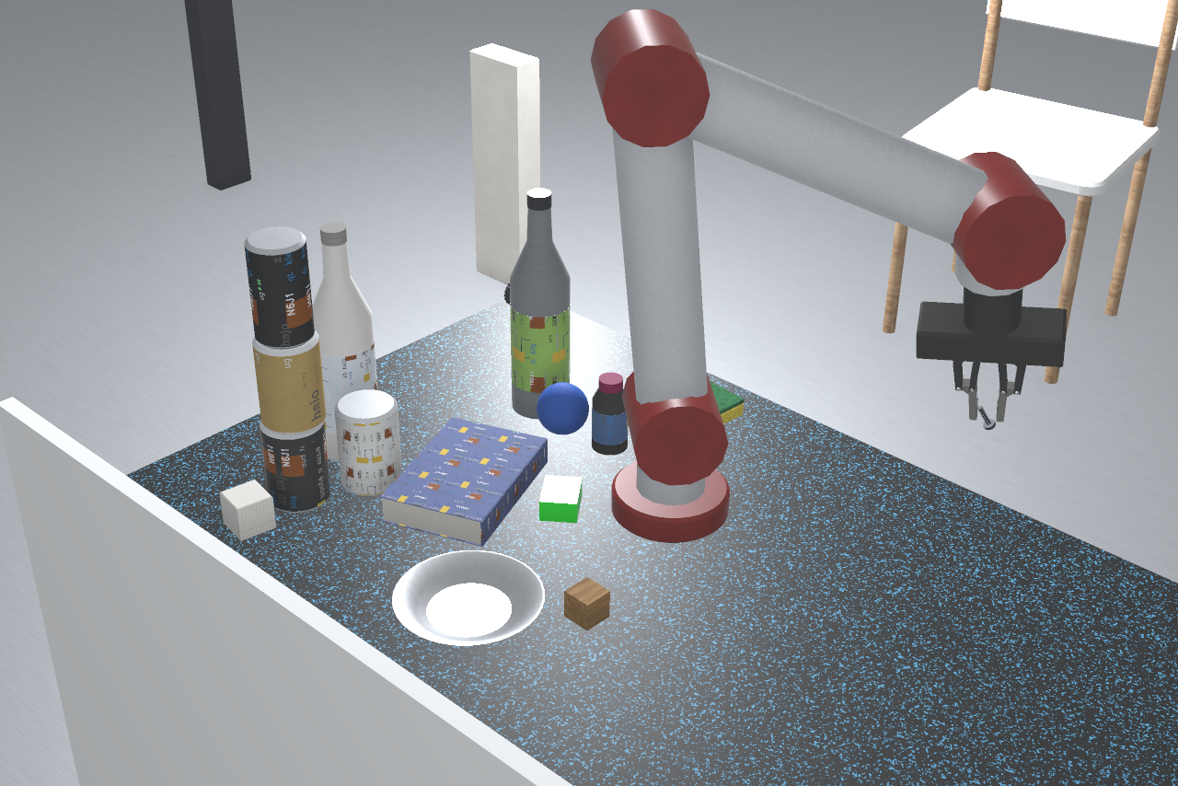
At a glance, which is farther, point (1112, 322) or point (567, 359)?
point (1112, 322)

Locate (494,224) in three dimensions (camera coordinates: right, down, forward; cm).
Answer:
(-22.1, -39.5, 362.1)

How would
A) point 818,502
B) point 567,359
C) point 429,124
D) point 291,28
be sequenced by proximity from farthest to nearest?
point 291,28 > point 429,124 > point 567,359 > point 818,502

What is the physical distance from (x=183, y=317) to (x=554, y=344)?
5.897ft

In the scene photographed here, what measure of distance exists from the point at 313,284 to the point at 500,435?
6.133 ft

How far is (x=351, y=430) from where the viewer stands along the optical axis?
1.80 meters

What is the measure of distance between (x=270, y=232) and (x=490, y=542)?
16.83 inches

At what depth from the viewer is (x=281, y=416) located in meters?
1.75

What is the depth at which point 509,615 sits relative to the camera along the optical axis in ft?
5.44

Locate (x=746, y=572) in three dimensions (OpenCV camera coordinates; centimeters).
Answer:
(17.7, 20.1, 173.3)

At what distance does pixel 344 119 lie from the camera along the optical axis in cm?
460.1

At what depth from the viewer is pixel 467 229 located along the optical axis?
3943 mm

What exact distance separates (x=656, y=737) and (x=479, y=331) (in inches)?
33.45

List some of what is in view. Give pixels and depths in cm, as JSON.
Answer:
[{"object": "book", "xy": [465, 480], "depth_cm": 182.2}, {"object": "cube", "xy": [248, 510], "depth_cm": 176.0}]

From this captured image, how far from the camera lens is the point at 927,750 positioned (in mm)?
1495

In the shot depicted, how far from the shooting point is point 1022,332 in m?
1.68

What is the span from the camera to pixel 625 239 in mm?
1636

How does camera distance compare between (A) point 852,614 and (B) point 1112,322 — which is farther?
(B) point 1112,322
